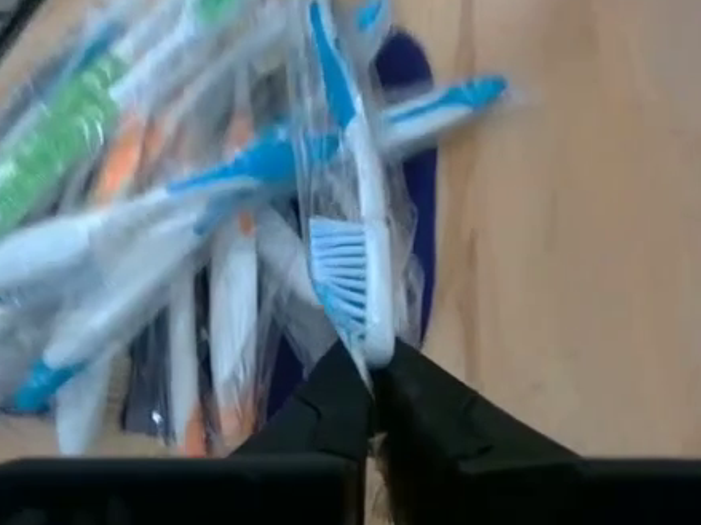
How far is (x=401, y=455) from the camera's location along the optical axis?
0.261 ft

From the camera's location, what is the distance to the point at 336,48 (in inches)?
6.07

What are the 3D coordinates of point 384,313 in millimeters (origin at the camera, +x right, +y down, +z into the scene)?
(6, 10, 97)

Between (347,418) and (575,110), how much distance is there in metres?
0.16

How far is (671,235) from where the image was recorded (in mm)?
158

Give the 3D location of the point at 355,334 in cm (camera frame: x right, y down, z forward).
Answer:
(0.1, 1.3, 9.6)

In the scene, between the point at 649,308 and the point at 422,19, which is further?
the point at 422,19

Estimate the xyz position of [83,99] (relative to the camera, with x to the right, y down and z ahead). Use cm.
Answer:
(-8.6, -5.2, 15.9)

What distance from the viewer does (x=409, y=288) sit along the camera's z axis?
155mm

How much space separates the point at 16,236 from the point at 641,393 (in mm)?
169

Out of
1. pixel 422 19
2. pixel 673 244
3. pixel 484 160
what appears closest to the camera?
pixel 673 244

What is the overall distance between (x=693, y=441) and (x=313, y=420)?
4.27 inches

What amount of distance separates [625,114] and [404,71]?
8.0cm

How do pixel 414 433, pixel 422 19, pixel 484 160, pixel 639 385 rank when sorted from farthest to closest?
pixel 422 19 > pixel 484 160 > pixel 639 385 > pixel 414 433

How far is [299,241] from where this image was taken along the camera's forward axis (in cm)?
15.1

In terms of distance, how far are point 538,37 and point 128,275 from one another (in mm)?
181

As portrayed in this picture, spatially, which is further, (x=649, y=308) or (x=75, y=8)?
(x=75, y=8)

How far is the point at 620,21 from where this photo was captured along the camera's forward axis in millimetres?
210

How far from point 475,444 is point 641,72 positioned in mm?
185

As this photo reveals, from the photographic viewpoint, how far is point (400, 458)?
81 mm

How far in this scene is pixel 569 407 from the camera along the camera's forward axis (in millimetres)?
135

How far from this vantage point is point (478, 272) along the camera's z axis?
0.517 feet

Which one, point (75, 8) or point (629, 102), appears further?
point (75, 8)
